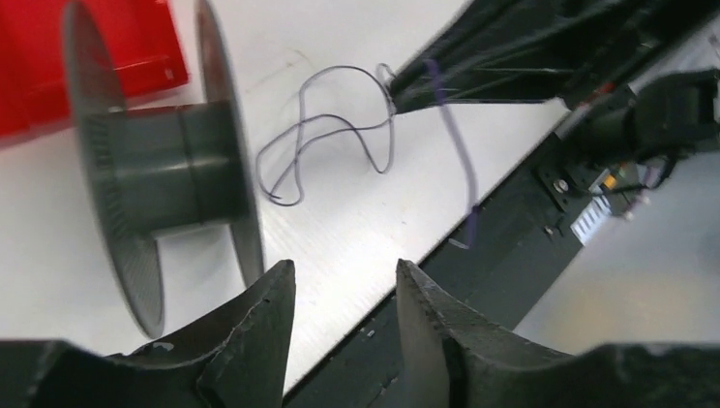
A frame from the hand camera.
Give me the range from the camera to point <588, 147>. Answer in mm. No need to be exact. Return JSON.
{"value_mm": 510}

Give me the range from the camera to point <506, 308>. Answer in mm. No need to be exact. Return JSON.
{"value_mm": 469}

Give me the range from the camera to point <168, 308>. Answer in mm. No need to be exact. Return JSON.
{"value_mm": 348}

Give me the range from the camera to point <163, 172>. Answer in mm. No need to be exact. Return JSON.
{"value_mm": 227}

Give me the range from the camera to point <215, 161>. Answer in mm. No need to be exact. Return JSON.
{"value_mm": 235}

